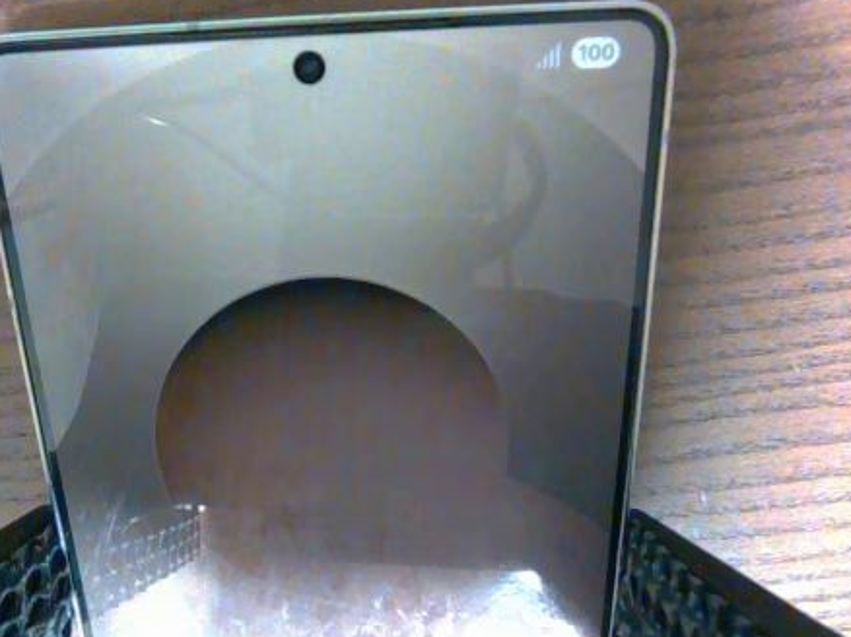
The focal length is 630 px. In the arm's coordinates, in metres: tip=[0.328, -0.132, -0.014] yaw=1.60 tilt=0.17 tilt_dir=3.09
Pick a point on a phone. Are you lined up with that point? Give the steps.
Phone: at (325, 204)
Going straight down, the gripper lands at: (335, 547)
Gap right in the picture ≈ -0.001 m
Gap up in the picture ≈ 0.052 m
Picture right, in the arm's axes = (cos(yaw), sin(yaw)) = (cos(1.60), sin(1.60)) = (-0.029, 1.000)
Picture up, in the arm's axes = (-sin(yaw), cos(yaw)) = (-1.000, -0.029)
Move = gap right × picture right + gap up × picture up = -0.001 × (-0.029, 1.000) + 0.052 × (-1.000, -0.029) = (-0.052, -0.003) m
New position = tip + move = (0.328, -0.132) + (-0.052, -0.003) = (0.276, -0.135) m
Distance to move = √((-0.052)² + (-0.003)²) = 0.052 m
Lined up (within 0.02 m)? 0.052 ≥ 0.02, so no
